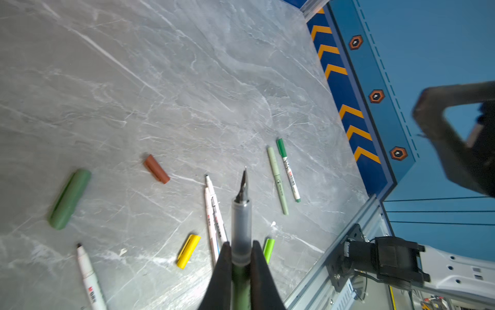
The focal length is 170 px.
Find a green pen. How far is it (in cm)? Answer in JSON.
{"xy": [272, 157], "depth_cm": 37.3}
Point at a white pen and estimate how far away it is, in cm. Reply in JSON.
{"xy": [90, 279], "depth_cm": 17.9}
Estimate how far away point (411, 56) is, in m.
0.526
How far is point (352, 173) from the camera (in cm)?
59.3
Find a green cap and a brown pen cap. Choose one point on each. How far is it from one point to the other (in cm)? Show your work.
Green cap: pixel (279, 141), depth ≈ 40.2 cm
Brown pen cap: pixel (152, 165), depth ≈ 23.5 cm
Gap in the image plane ≈ 21.2 cm
Depth gap = 40.2 - 23.5 = 16.7 cm
Total distance = √(gap in the image plane² + depth gap²) = √(21.2² + 16.7²) = 27.0 cm
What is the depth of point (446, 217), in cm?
53.0
